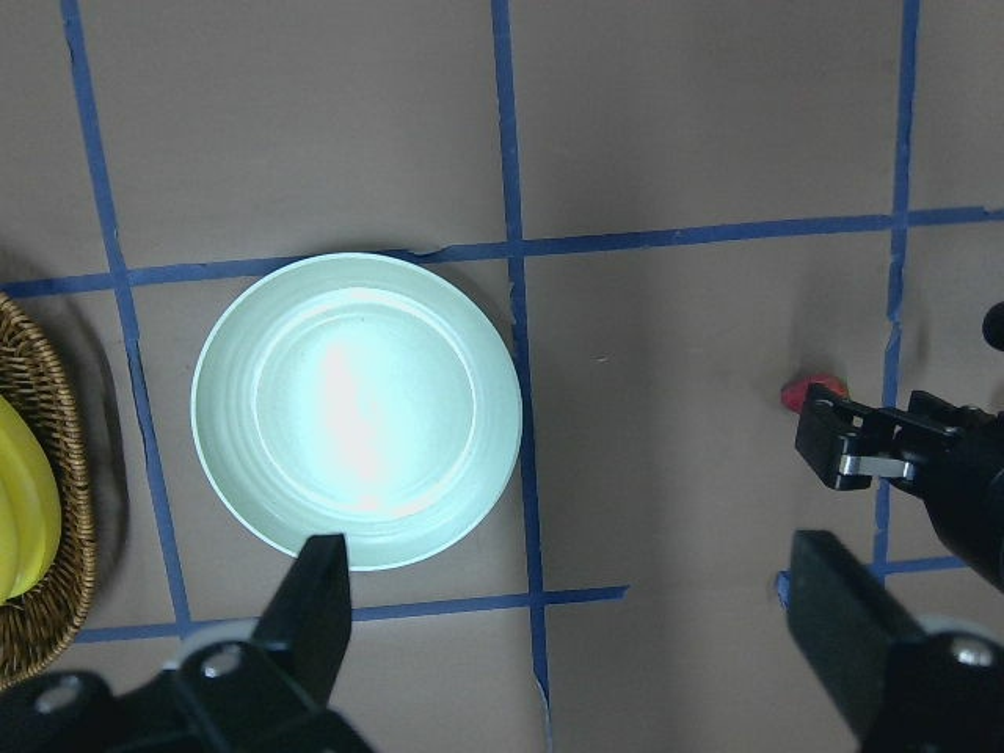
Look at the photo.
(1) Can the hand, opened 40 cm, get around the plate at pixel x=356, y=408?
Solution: yes
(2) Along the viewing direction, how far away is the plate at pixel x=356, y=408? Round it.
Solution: The depth is 46 cm.
